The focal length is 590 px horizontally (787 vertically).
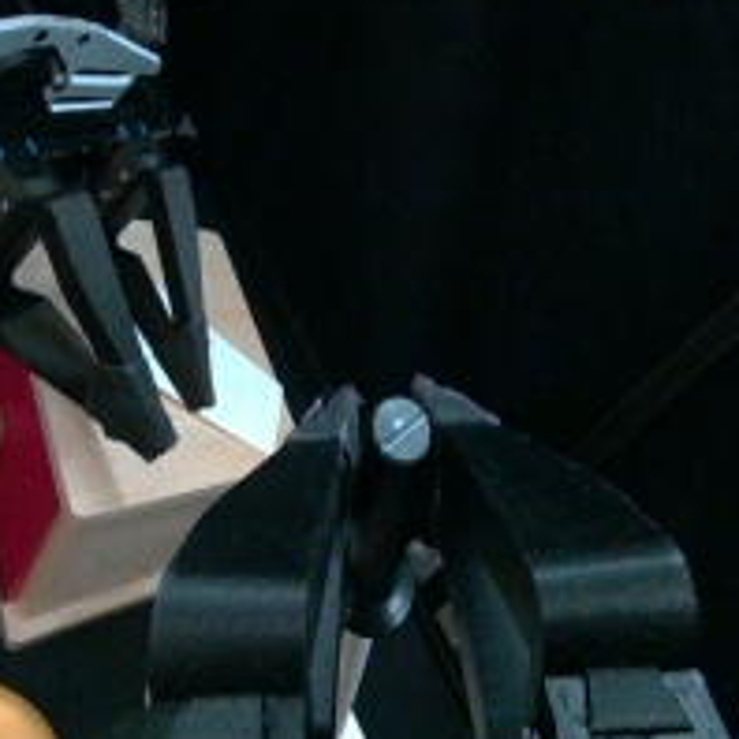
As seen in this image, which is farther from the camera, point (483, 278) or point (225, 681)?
point (483, 278)

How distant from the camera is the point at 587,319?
414mm

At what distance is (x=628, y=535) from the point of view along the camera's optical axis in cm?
7.8

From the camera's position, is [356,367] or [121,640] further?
[356,367]

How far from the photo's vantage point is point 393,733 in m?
0.429

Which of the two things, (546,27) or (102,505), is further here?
(546,27)

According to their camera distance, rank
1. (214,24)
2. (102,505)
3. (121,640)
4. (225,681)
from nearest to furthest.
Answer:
(225,681), (102,505), (121,640), (214,24)

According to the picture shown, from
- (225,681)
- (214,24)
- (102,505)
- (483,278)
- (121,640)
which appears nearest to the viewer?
(225,681)

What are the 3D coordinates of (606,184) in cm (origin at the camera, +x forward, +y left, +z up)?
(39.7, -16.1, 9.4)

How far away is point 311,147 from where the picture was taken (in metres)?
0.547

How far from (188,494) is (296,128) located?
0.338 metres

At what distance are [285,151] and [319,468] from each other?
1.650 feet

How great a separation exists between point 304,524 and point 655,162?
14.57 inches

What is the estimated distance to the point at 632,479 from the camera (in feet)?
1.334

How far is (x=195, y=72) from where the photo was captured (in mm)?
642

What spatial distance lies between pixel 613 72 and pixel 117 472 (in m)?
0.355

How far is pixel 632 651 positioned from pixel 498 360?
0.391 meters

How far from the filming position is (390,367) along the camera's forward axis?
0.513 metres

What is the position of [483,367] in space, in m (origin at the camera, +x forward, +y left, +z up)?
(0.464, -0.089, 0.001)

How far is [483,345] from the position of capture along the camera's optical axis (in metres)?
0.462

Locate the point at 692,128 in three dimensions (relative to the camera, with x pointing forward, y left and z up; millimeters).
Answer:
(364, -201, 113)

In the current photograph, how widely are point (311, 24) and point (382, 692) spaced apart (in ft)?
1.430

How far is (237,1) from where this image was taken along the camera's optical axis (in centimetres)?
59.2
